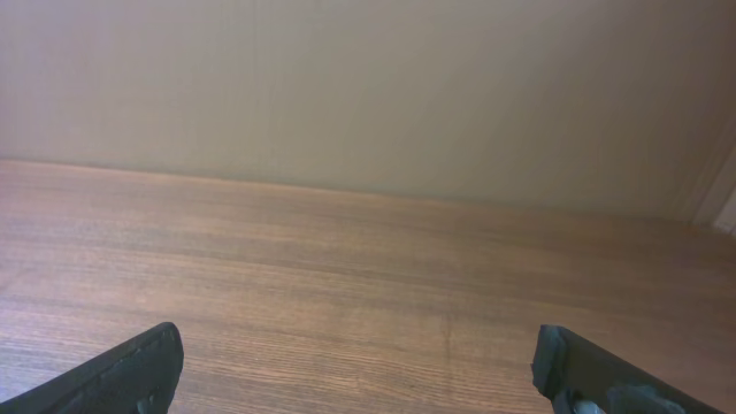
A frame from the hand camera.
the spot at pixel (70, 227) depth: 475 millimetres
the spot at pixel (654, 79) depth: 535 millimetres
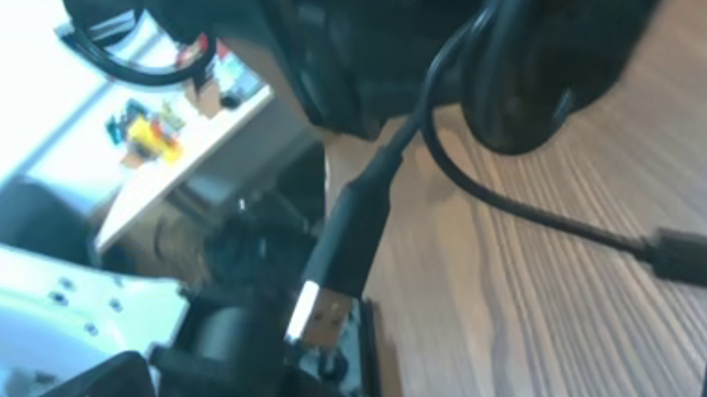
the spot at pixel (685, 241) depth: 353 millimetres
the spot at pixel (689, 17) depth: 483 millimetres
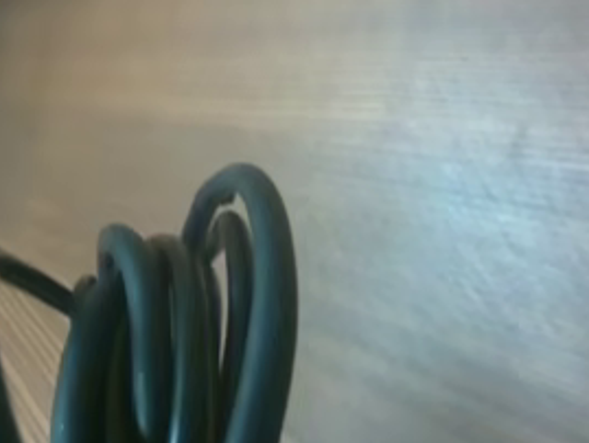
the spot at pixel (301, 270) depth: 312 millimetres
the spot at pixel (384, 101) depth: 307 millimetres
